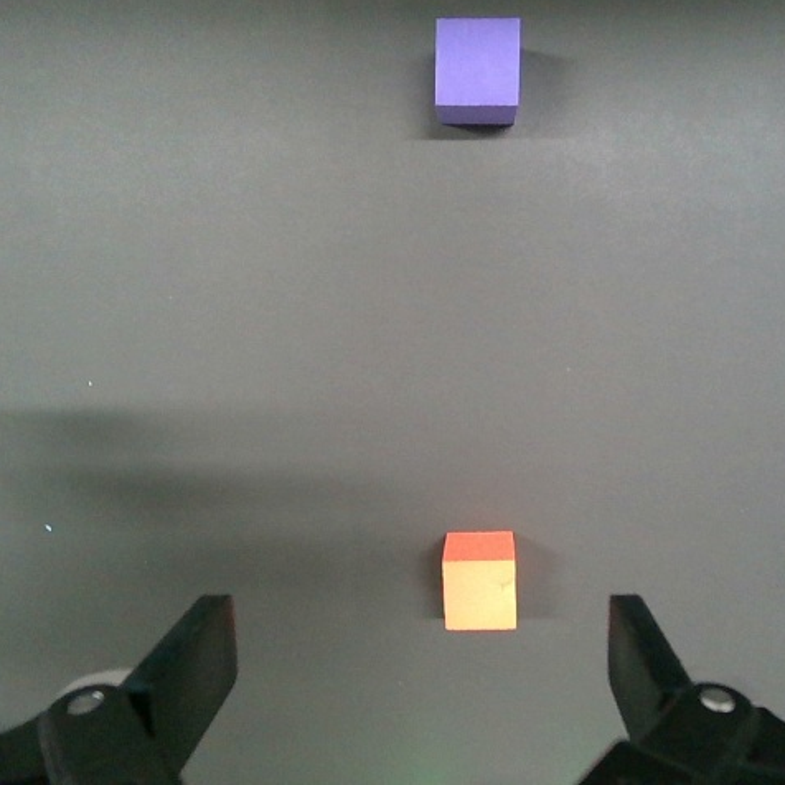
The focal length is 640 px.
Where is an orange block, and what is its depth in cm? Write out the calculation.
Pixel: (479, 584)
Edge pixels: (479, 531), (479, 630)
Size in pixels = 630 - 531 = 99 px
Physical size ≈ 8.3 cm
Distance = focal length · physical size / size in pixels = 640 · 8.3 / 99 = 53.7 cm
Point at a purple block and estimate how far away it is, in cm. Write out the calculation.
Pixel: (475, 70)
Edge pixels: (434, 71), (520, 71)
Size in pixels = 520 - 434 = 86 px
Physical size ≈ 6.2 cm
Distance = focal length · physical size / size in pixels = 640 · 6.2 / 86 = 46.1 cm
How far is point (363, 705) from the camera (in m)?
0.616
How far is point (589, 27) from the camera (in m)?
0.499
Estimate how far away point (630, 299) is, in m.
0.535
